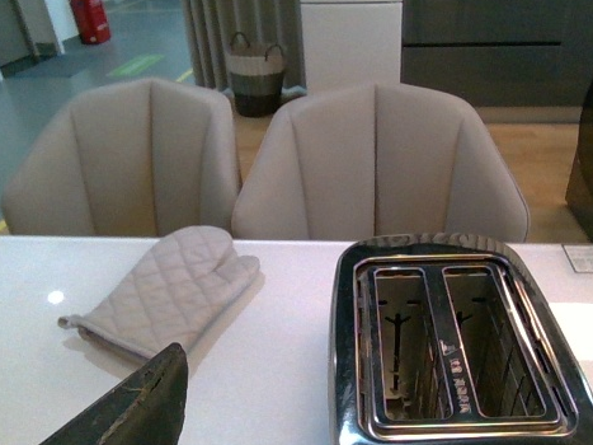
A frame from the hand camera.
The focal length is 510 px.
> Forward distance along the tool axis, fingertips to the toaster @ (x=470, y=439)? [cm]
11 cm.
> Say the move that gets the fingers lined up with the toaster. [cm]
5 cm right, 15 cm down.
